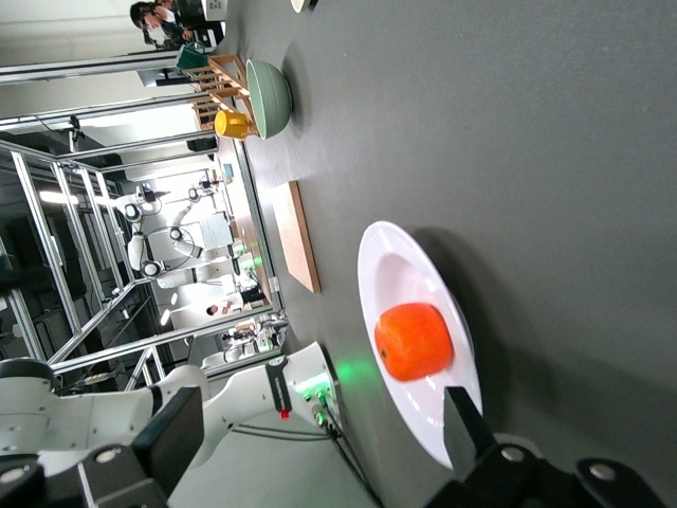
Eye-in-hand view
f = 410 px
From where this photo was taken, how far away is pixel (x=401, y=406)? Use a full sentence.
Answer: From the viewpoint of this photo, pixel (x=401, y=406) is 43.5 cm away.
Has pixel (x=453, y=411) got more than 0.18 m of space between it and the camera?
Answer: No
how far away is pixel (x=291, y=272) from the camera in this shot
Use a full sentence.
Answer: Relative to the camera, pixel (x=291, y=272) sits at a depth of 110.3 cm.
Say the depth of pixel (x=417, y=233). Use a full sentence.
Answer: Seen from the camera, pixel (x=417, y=233) lies at a depth of 36.8 cm.
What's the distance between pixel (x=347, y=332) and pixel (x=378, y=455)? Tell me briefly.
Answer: Straight-line distance, pixel (x=347, y=332) to pixel (x=378, y=455): 22.4 cm.
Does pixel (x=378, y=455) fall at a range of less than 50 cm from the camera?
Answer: No
